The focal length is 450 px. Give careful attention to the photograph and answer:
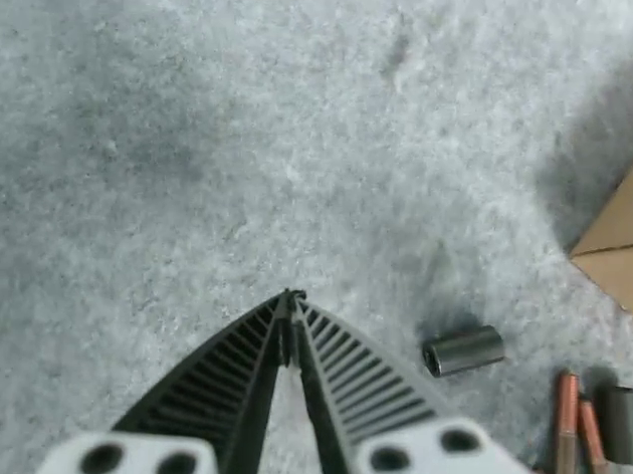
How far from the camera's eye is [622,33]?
0.252 metres

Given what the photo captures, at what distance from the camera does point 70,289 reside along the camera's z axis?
200 millimetres

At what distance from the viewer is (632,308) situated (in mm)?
220

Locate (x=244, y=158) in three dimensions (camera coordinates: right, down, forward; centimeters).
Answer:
(-3.4, -3.8, 21.7)

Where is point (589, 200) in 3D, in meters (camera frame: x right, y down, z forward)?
(0.139, -0.019, 0.232)

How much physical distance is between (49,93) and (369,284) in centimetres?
17.5

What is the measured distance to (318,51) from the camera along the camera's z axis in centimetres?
23.0

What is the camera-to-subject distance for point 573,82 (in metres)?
0.242

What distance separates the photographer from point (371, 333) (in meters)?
0.209

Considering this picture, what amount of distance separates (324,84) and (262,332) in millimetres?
151

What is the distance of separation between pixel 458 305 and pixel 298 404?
0.286ft

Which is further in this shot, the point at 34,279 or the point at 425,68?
the point at 425,68

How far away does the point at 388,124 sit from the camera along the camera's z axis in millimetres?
227

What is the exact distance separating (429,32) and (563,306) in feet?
0.506

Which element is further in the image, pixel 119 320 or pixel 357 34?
pixel 357 34

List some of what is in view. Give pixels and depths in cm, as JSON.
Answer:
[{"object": "sleeve", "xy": [463, 351], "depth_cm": 20.2}]

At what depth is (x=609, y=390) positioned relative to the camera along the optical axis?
0.684 ft
